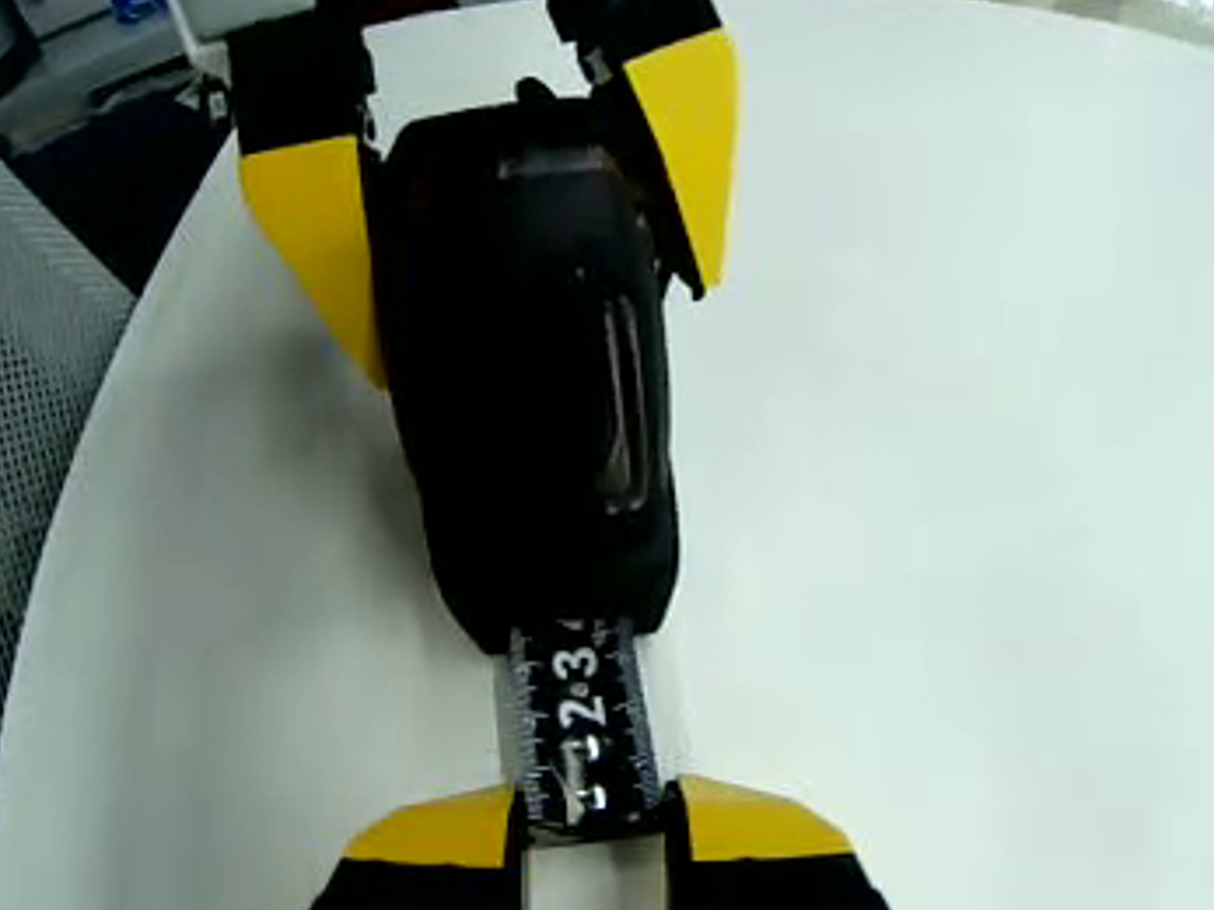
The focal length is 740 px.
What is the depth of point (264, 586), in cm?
15.8
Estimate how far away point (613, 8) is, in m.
0.115
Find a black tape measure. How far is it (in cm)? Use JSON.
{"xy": [586, 764], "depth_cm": 11.5}
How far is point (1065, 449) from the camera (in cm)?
17.1
